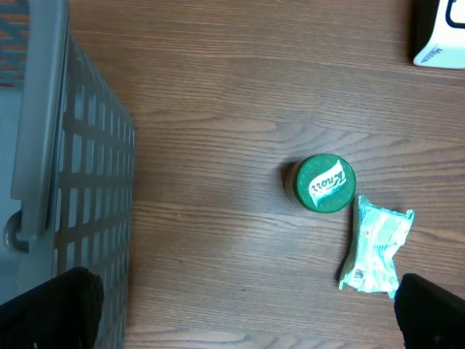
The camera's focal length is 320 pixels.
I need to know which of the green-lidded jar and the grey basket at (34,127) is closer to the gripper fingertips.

grey basket

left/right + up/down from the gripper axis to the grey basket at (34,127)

left: 9.9 cm, then up: 2.7 cm

